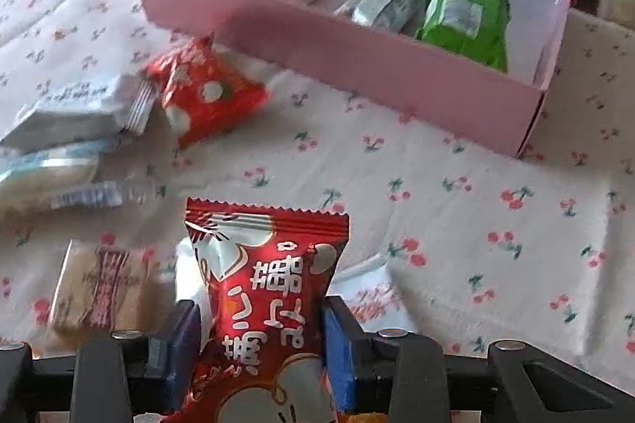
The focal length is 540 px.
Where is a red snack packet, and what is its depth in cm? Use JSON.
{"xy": [206, 95], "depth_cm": 27.0}
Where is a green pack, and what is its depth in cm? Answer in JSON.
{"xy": [467, 16], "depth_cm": 26.2}
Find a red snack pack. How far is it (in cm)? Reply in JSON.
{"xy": [258, 398], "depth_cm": 11.9}
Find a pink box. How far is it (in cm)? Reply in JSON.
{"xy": [491, 108], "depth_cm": 24.8}
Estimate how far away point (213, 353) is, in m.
0.12
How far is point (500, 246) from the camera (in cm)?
22.3
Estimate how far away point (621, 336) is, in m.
0.19
